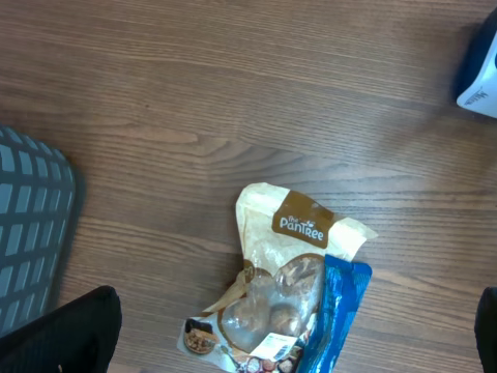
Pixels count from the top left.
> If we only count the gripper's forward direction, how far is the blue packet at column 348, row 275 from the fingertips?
22.6 centimeters
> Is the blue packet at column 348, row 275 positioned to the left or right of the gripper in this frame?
right
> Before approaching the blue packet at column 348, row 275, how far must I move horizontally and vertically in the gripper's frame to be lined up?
right: 6.1 centimeters / down: 18.2 centimeters
